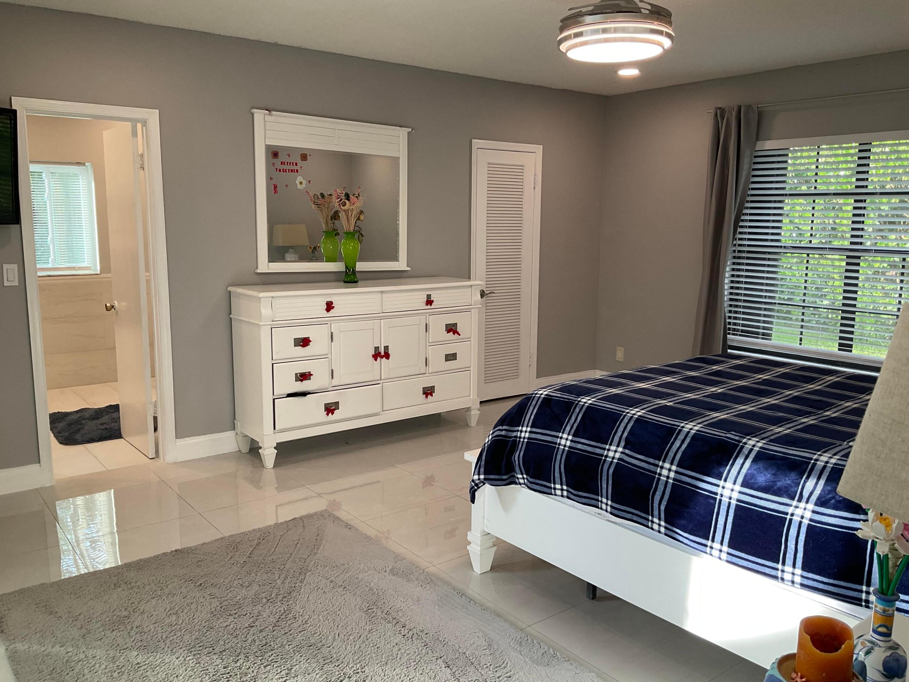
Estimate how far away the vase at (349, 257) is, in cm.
517.1
